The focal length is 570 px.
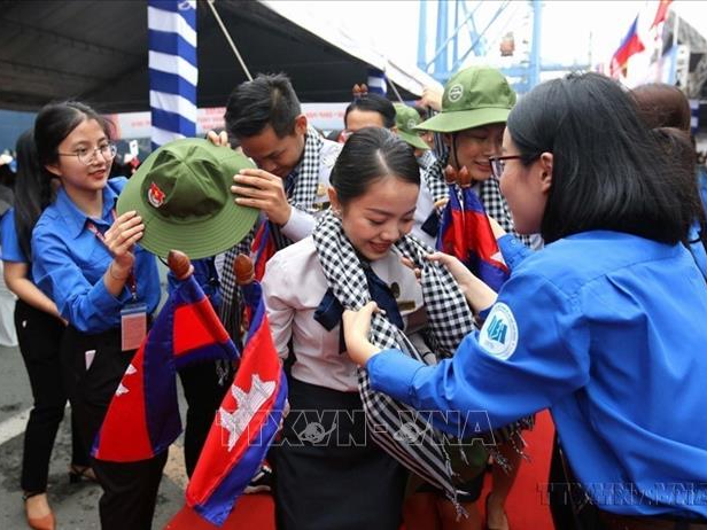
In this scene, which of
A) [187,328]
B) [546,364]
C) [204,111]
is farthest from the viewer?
[204,111]

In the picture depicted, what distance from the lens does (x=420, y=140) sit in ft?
13.0

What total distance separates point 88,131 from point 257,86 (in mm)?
653

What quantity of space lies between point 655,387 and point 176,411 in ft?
4.69

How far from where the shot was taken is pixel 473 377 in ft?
3.64

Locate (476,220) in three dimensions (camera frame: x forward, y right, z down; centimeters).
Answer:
(189, 41, -15)

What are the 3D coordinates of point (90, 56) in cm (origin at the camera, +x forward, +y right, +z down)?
(1070, -491, -388)

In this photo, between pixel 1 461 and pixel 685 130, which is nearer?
pixel 685 130

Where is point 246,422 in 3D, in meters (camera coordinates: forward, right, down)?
(1.45, -0.27, 0.40)

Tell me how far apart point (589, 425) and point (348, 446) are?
2.38ft

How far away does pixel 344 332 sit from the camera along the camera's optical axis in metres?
1.41

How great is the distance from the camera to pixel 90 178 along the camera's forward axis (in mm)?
2102

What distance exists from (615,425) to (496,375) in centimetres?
23

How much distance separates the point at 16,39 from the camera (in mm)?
8642

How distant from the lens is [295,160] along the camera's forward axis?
215 centimetres

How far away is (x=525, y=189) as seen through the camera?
120cm

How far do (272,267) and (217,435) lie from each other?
0.48m

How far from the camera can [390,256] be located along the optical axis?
1.69 meters

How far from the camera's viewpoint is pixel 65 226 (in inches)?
81.5

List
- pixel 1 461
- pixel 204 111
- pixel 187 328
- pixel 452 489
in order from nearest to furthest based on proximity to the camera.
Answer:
pixel 452 489 < pixel 187 328 < pixel 1 461 < pixel 204 111

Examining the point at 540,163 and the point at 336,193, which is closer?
the point at 540,163

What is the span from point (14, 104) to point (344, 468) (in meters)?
11.5
